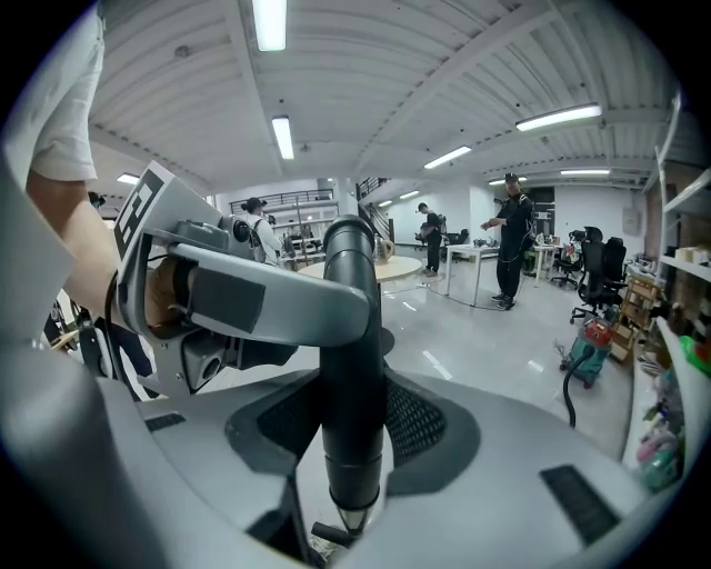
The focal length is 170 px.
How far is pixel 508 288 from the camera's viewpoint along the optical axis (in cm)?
174.0

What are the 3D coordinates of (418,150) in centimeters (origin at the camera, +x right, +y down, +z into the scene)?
(141.4, -301.0, 295.7)

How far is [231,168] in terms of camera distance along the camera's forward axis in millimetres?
2679

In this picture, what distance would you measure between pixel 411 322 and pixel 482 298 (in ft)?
4.357

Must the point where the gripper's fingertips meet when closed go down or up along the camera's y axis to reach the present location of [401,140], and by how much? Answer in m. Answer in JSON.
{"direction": "up", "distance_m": 2.943}

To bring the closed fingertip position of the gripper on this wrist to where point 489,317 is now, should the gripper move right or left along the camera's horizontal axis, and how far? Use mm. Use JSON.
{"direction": "right", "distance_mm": 1607}

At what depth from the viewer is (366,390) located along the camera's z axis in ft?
0.293

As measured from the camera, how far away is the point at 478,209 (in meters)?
4.196

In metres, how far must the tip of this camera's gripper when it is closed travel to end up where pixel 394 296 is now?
2.594

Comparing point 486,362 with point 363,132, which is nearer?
point 486,362

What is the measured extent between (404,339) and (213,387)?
1.741 meters

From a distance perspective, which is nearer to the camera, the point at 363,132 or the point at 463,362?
the point at 463,362

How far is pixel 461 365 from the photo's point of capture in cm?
111.0

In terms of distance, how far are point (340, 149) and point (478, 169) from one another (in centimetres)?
402.8

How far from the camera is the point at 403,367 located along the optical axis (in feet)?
3.931

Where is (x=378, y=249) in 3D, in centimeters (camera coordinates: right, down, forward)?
(18.4, -28.6, 124.2)

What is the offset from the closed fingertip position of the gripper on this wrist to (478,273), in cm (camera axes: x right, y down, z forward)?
(156.6, -22.1, 171.7)

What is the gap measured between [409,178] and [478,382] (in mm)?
5236

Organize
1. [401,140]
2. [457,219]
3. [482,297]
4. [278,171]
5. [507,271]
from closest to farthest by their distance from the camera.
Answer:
1. [507,271]
2. [482,297]
3. [401,140]
4. [278,171]
5. [457,219]

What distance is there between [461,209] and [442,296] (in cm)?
379.1

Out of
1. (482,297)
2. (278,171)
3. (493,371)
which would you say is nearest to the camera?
(493,371)

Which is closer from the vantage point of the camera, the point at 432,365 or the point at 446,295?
the point at 432,365

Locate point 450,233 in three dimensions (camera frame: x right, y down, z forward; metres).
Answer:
(3.171, -1.756, 4.938)

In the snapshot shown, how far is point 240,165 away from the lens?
8.706 ft

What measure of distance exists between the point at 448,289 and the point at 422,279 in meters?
0.936

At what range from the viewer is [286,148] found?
206.3 cm

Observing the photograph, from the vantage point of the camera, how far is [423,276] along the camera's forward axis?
3519mm
